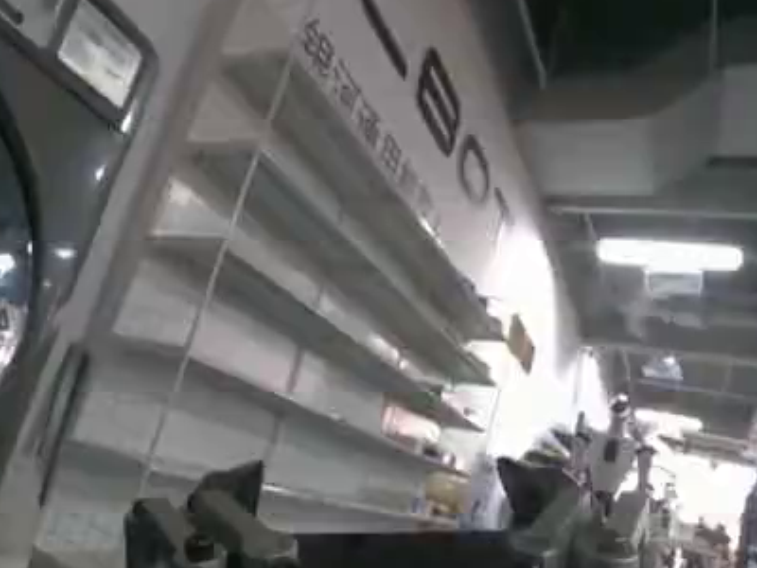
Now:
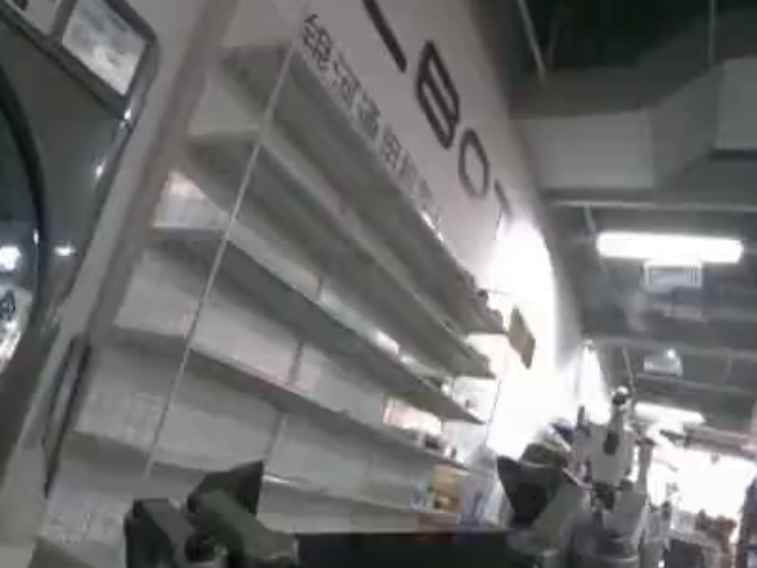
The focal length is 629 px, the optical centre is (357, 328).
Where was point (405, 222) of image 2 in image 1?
[405, 229]
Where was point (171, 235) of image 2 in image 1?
[169, 243]
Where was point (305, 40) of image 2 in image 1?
[306, 47]
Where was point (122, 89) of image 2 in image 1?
[119, 102]
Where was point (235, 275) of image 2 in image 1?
[234, 283]
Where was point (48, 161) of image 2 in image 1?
[43, 176]
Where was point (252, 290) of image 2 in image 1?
[251, 298]
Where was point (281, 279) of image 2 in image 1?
[280, 287]
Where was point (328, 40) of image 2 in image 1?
[329, 46]
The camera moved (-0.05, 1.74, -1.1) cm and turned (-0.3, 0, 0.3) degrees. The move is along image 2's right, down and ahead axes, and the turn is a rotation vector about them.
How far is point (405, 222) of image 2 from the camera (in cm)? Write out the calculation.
In image 1: (405, 229)
Lens distortion: small
Corrected for the turn = (405, 229) rotated by (0.3, 0, -0.3) degrees = (405, 225)
Shift in y = 225 - 222 = 3 px, too small to triangulate
Estimated depth ≈ 285.1 cm
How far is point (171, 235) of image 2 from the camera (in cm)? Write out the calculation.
In image 1: (169, 243)
Lens distortion: small
Corrected for the turn = (169, 243) rotated by (0.3, 0, -0.3) degrees = (168, 241)
Shift in y = 241 - 235 = 6 px, too small to triangulate
Estimated depth ≈ 181.2 cm
